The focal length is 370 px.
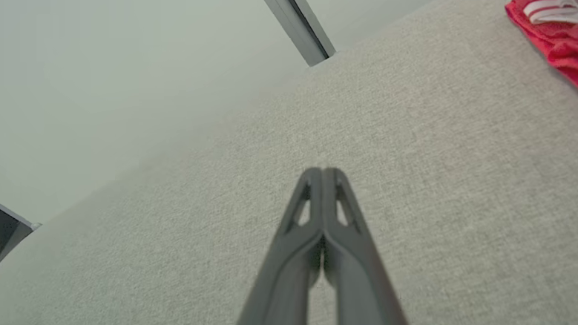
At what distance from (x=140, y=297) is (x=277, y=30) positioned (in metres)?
0.554

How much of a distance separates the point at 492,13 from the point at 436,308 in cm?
25.0

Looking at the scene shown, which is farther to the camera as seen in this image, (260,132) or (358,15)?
(358,15)

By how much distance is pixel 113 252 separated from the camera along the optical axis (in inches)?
14.50

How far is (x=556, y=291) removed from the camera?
0.133m

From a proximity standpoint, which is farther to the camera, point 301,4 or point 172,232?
point 301,4

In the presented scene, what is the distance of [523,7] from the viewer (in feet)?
0.772

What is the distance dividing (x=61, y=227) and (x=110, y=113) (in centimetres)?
38.7

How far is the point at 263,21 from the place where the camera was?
2.275 feet

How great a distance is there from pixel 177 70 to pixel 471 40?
0.635 meters

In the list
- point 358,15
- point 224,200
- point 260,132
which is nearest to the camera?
point 224,200

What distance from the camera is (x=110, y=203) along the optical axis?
48.5 centimetres

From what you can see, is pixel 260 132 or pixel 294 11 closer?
pixel 260 132

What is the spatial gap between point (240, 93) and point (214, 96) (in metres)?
0.056

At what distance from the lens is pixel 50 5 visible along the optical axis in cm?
71.5

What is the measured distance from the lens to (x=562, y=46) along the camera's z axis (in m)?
0.192

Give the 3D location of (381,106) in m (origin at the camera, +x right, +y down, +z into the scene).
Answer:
(0.071, -0.044, 0.276)

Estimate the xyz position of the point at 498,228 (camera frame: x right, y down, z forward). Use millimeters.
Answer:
(98, 31, 162)

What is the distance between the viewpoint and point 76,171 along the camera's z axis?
1004 millimetres

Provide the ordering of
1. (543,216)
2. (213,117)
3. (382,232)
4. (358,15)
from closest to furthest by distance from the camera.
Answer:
(543,216) < (382,232) < (358,15) < (213,117)

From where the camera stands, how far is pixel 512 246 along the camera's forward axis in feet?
0.502

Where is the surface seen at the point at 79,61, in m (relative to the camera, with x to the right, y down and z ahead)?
(-0.431, -0.208, 0.788)

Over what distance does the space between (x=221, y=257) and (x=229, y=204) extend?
0.053 m
